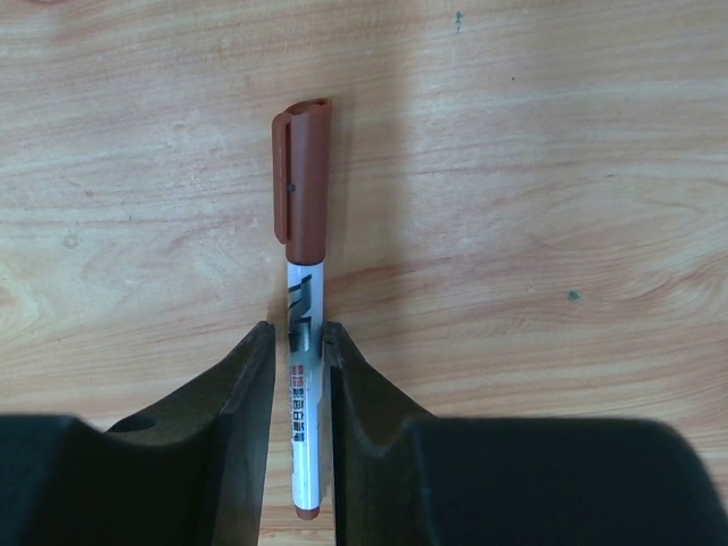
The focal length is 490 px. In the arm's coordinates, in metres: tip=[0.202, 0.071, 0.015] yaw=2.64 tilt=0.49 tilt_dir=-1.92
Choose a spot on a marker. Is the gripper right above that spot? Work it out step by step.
Marker: at (303, 307)
Where the gripper would land: (300, 334)
Error right in the picture ~ 0.002 m
Error up in the picture ~ 0.013 m
Picture right, in the arm's axes = (cos(yaw), sin(yaw)) = (cos(2.64), sin(2.64)) = (-0.877, 0.481)
Picture up, in the arm's axes = (-sin(yaw), cos(yaw)) = (-0.481, -0.877)
Move = error right * picture right + error up * picture up = 0.002 * (-0.877, 0.481) + 0.013 * (-0.481, -0.877) = (-0.008, -0.010) m
Target = tip + move = (0.202, 0.071) + (-0.008, -0.010) = (0.194, 0.061) m
Length of the move = sqrt((-0.008)**2 + (-0.010)**2) = 0.013 m
Lined up (within 0.02 m)? 0.013 < 0.02, so yes
